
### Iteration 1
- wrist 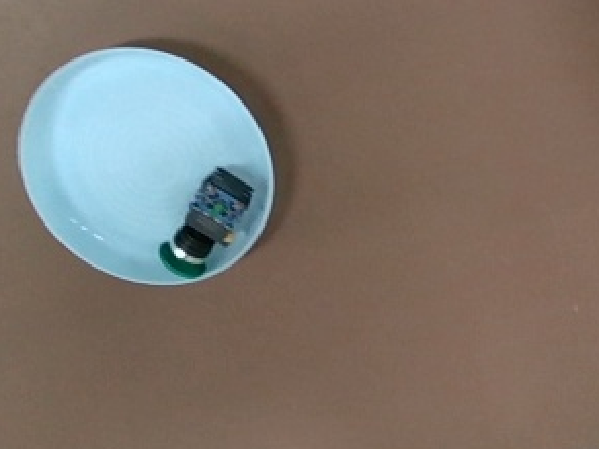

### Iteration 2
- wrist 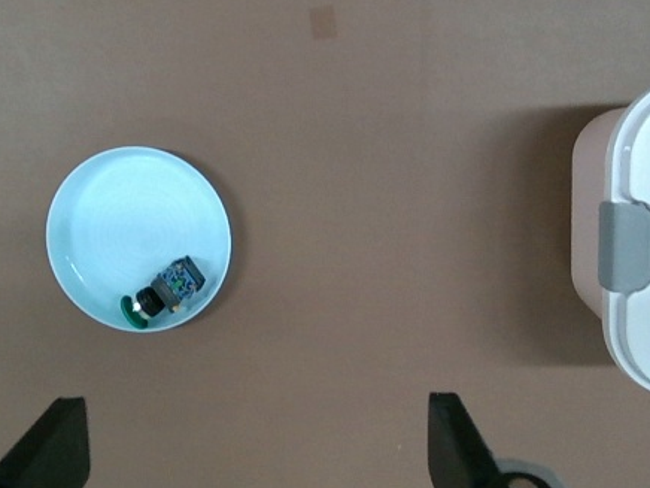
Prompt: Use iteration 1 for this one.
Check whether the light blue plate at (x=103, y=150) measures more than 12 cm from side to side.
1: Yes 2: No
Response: 1

